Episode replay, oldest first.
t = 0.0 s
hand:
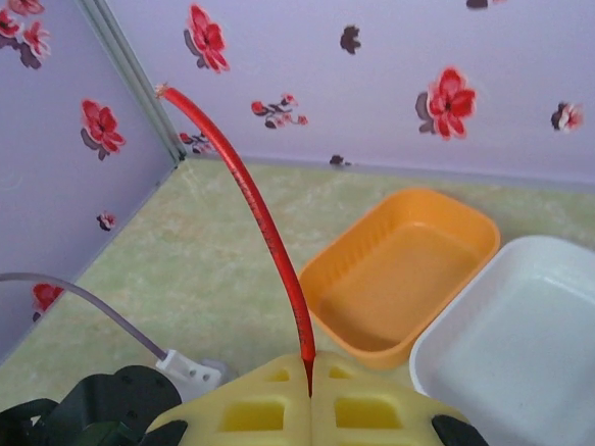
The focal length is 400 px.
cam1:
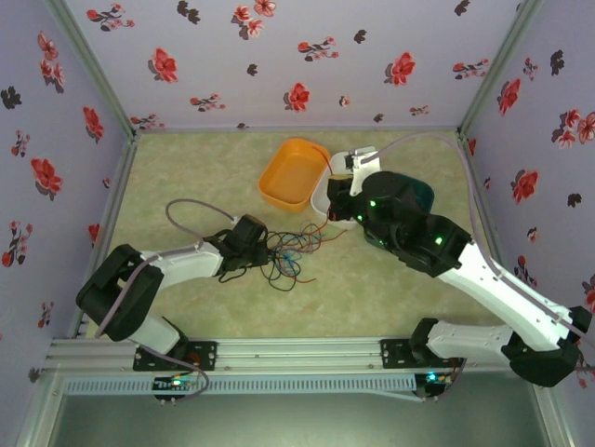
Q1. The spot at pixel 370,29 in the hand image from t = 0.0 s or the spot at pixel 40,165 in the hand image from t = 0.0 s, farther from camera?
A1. the spot at pixel 40,165 in the hand image from t = 0.0 s

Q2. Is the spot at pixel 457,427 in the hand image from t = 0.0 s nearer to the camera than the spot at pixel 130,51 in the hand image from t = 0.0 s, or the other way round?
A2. the spot at pixel 457,427 in the hand image from t = 0.0 s

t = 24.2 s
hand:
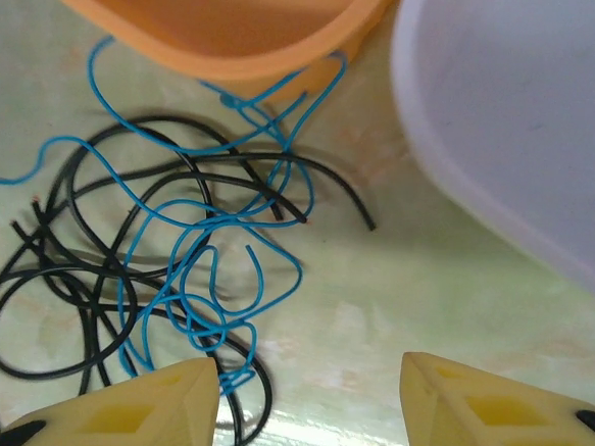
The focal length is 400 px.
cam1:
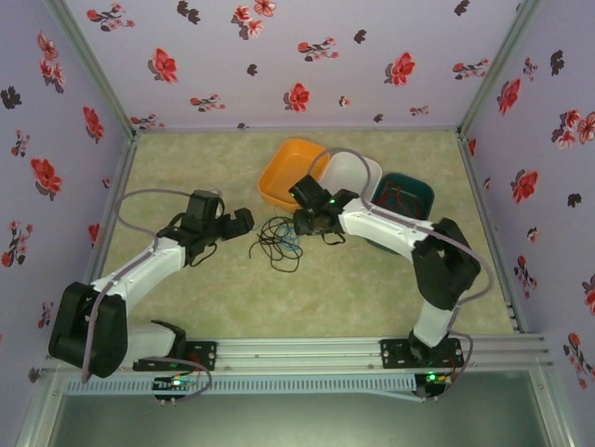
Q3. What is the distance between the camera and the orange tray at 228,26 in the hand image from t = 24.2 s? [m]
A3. roughly 0.174 m

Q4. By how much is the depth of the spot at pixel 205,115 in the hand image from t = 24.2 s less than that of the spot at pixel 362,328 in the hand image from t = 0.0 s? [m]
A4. 0.314 m

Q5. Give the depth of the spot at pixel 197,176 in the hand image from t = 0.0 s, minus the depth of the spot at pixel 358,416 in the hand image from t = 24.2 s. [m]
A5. 0.657 m

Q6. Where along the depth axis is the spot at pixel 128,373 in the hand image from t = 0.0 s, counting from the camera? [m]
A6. roughly 0.280 m

